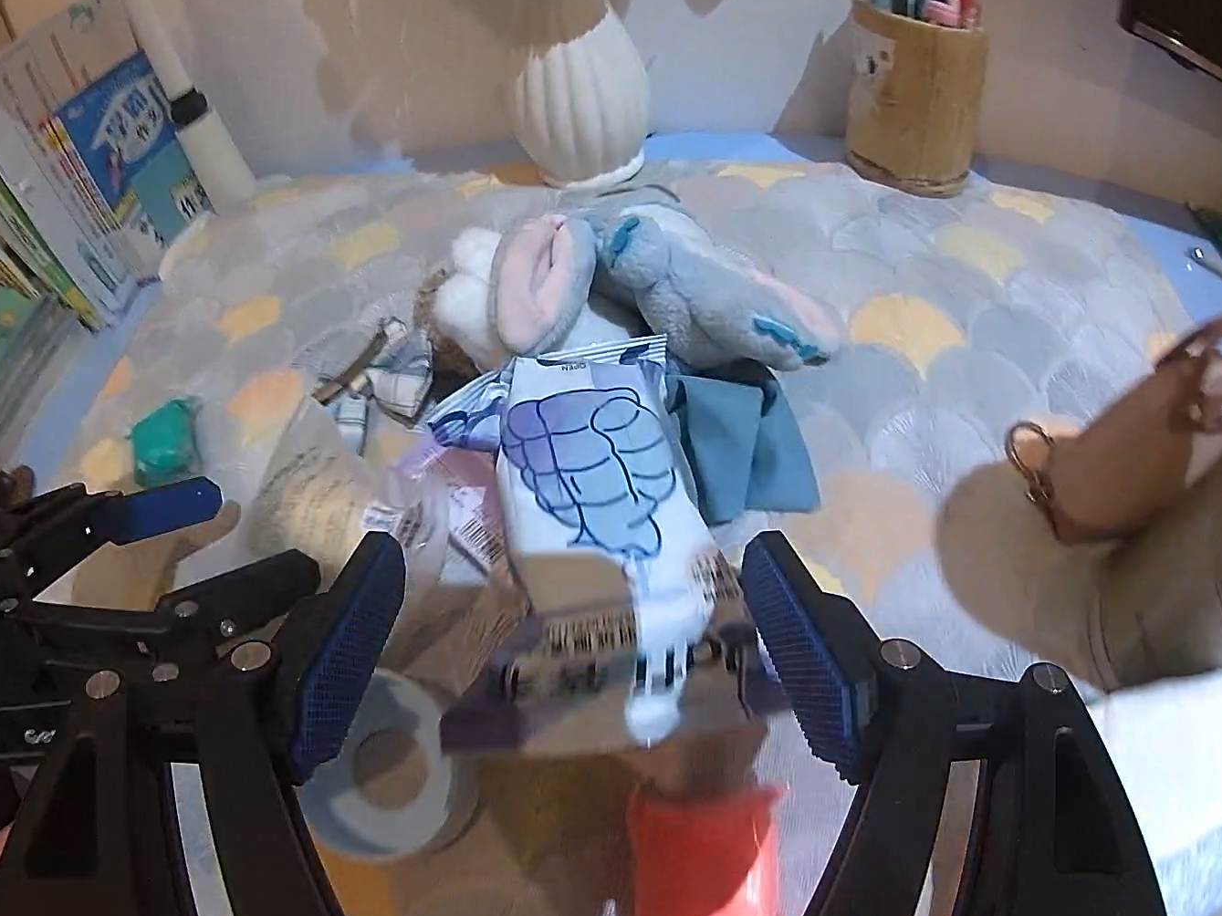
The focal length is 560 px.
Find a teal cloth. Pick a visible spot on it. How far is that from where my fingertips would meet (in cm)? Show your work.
Where the fingertips would meet: at (572, 547), depth ≈ 12.9 cm
Teal cloth: at (743, 444), depth ≈ 18.1 cm
Forward = object depth - fingertip depth = 18.1 - 12.9 = 5.2 cm
Right of the fingertips ≈ 5.7 cm
Down from the fingertips ≈ -1.9 cm
Distance = sqrt(forward^2 + right^2 + down^2) = sqrt(5.2^2 + 5.7^2 + (-1.9)^2) = 7.9 cm
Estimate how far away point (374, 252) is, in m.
0.34
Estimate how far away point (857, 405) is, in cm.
20.8
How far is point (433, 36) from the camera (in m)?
0.37
